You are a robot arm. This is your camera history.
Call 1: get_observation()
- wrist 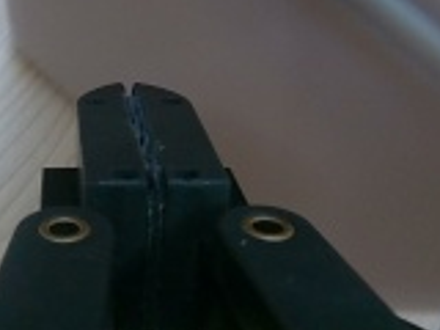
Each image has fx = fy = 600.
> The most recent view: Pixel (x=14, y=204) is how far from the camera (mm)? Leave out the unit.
180
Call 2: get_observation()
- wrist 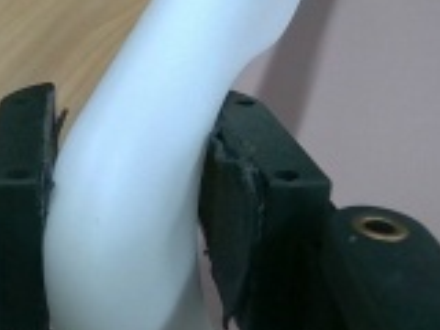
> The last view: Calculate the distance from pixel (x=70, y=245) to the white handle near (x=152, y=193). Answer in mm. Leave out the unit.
16
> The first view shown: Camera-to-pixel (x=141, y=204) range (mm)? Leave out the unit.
87
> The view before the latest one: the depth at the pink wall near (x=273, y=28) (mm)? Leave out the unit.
118
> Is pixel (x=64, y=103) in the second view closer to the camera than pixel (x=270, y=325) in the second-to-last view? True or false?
False.
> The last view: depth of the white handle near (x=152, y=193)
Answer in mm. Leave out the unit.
93
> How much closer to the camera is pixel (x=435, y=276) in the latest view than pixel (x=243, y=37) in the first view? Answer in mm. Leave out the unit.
48
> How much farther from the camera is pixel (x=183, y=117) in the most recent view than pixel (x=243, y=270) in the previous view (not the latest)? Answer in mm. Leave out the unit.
25
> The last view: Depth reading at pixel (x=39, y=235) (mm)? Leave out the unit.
83
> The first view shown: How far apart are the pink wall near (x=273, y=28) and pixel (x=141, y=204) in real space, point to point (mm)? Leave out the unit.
50
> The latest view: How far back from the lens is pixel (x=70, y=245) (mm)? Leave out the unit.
86
